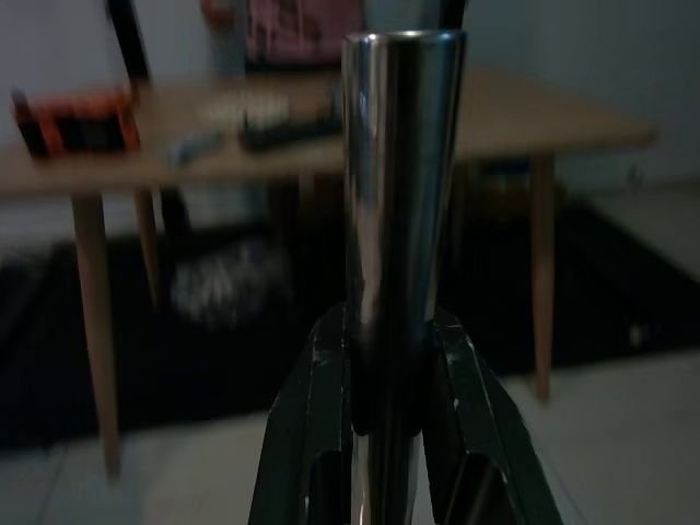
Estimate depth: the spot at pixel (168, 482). 910 millimeters
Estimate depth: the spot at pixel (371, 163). 69 millimeters
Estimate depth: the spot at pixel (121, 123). 669 millimeters
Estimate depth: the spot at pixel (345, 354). 79 millimeters
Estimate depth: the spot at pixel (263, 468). 66 millimeters
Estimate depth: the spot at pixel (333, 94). 892 millimeters
